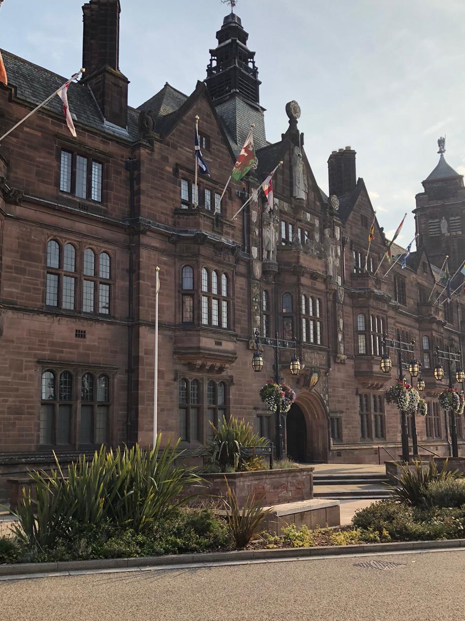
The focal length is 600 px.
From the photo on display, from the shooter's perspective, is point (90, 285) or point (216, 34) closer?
point (90, 285)

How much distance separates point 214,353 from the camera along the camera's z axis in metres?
24.8

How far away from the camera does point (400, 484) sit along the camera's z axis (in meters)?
16.0

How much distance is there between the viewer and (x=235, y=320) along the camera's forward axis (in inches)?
1073

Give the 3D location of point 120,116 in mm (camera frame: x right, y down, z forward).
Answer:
(-4686, -8125, 25943)

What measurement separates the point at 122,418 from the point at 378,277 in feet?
71.1

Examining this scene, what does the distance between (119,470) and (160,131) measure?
19046 millimetres

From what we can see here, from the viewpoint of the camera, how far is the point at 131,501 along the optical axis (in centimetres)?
1123

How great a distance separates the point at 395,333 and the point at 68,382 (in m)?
25.7

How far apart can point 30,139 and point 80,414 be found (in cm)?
989

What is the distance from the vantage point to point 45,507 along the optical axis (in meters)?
10.5

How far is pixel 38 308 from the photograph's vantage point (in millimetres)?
21042

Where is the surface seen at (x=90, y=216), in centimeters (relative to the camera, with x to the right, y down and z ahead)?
(-531, -348, 2296)

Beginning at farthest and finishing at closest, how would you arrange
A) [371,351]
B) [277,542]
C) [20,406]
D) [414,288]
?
[414,288]
[371,351]
[20,406]
[277,542]

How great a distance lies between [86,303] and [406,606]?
696 inches

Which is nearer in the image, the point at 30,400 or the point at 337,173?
the point at 30,400

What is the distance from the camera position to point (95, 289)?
75.2ft

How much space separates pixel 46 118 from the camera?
22.4 m

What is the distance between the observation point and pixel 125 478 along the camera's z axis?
11342mm

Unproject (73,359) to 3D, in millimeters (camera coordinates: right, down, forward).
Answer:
(-5674, 1750, 21697)

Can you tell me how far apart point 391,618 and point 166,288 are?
62.1 ft

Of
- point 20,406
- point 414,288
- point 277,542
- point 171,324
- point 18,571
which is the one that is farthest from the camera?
point 414,288

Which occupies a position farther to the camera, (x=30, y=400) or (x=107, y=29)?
(x=107, y=29)
